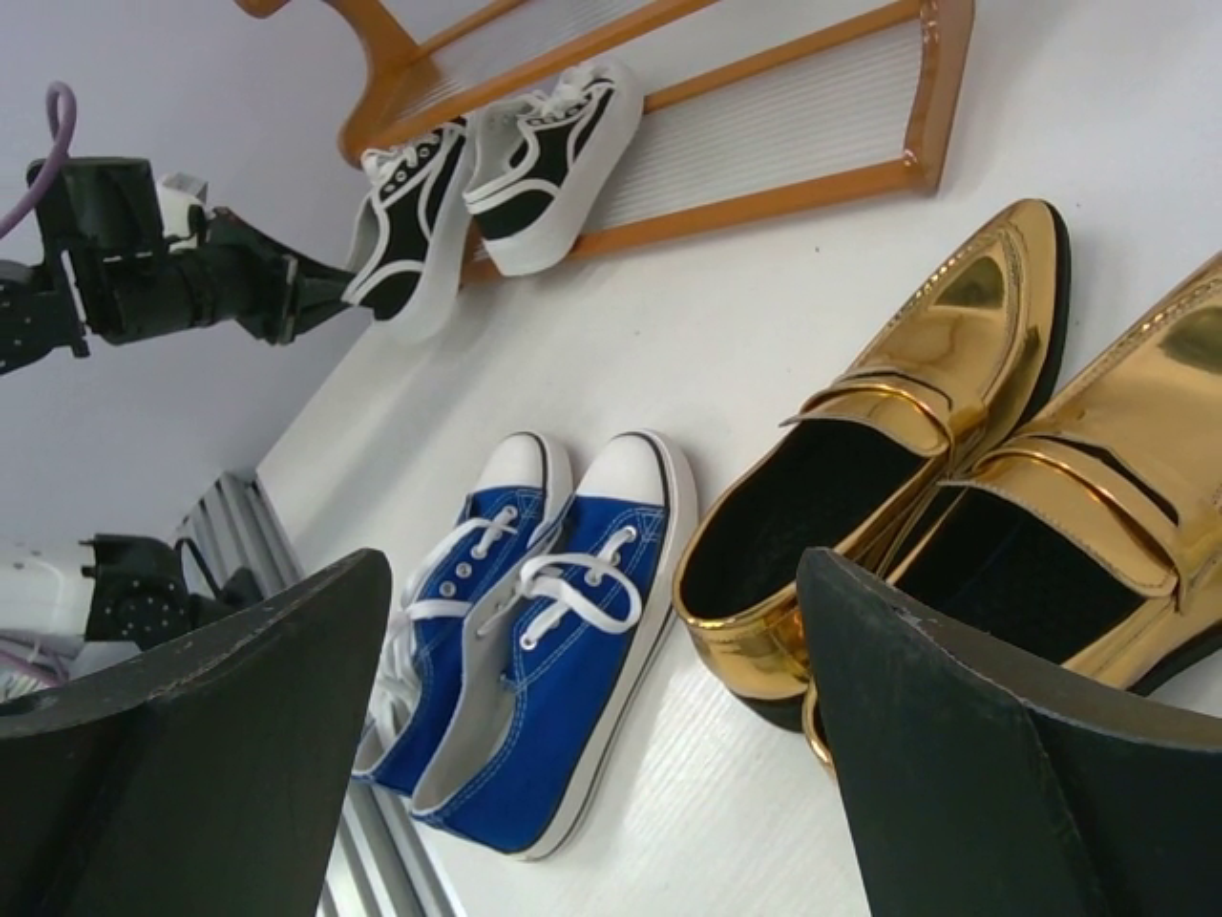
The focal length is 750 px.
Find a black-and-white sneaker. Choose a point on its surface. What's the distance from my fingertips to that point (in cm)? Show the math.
Where the fingertips would meet: at (591, 566), depth: about 14.9 cm
Black-and-white sneaker: at (548, 151), depth: about 61.5 cm
Forward = object depth - fingertip depth = 61.5 - 14.9 = 46.6 cm
Right of the fingertips: about -4.7 cm
Down from the fingertips: about -27.8 cm
Distance = sqrt(forward^2 + right^2 + down^2) = sqrt(46.6^2 + (-4.7)^2 + (-27.8)^2) = 54.5 cm
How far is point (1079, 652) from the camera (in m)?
0.240
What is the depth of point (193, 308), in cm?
53.5
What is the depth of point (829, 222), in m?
0.509
